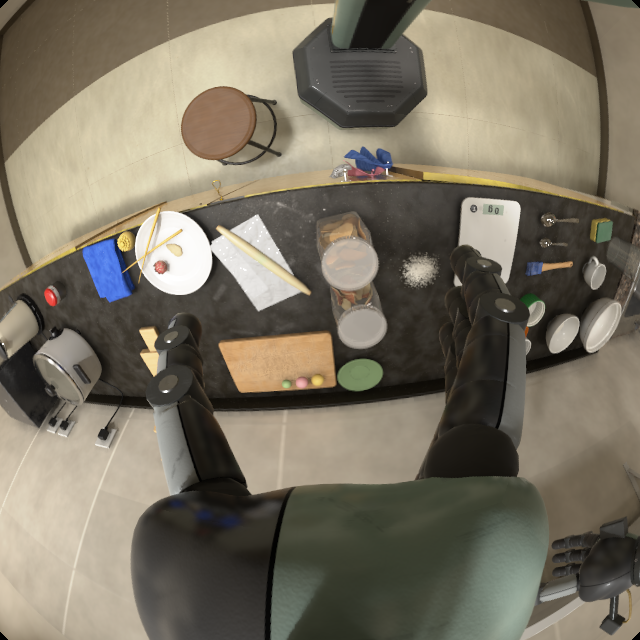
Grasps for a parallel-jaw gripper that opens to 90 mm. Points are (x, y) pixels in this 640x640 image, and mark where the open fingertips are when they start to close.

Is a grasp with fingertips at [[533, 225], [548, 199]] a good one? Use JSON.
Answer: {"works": false, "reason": "slips"}

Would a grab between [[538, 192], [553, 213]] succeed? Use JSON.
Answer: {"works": false, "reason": "slips"}

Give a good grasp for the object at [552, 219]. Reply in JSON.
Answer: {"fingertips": [[539, 232], [554, 205]]}

